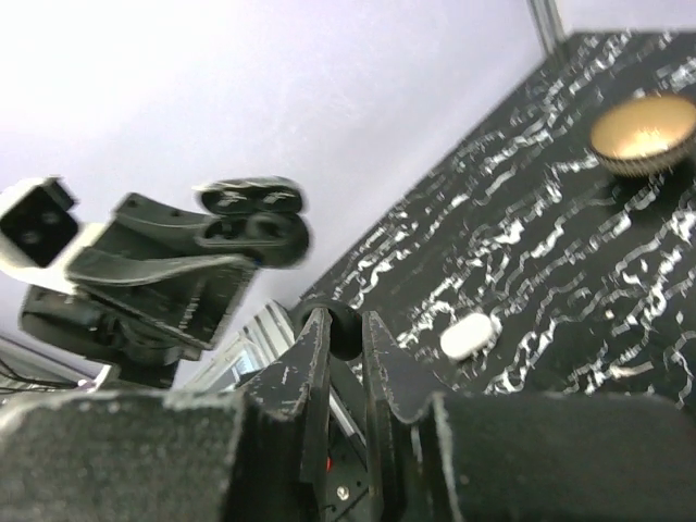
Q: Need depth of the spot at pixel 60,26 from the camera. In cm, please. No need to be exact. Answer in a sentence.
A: The camera's distance to the spot at pixel 60,26 comes out to 50cm.
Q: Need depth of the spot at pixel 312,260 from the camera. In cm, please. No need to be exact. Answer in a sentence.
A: The camera's distance to the spot at pixel 312,260 comes out to 79cm.
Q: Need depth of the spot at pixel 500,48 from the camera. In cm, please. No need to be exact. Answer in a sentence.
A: The camera's distance to the spot at pixel 500,48 comes out to 77cm.
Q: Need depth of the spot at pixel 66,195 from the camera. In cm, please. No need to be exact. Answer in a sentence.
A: The camera's distance to the spot at pixel 66,195 comes out to 28cm.
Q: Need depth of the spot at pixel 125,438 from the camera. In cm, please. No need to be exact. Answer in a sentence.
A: The camera's distance to the spot at pixel 125,438 comes out to 3cm.
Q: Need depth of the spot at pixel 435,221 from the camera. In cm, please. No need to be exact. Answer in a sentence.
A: The camera's distance to the spot at pixel 435,221 comes out to 68cm.
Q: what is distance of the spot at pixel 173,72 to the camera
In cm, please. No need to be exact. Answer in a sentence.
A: Along the camera's viewing axis, the spot at pixel 173,72 is 57cm out.
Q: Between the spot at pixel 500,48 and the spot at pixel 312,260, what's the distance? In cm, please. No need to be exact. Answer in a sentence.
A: The segment joining the spot at pixel 500,48 and the spot at pixel 312,260 has a length of 52cm.
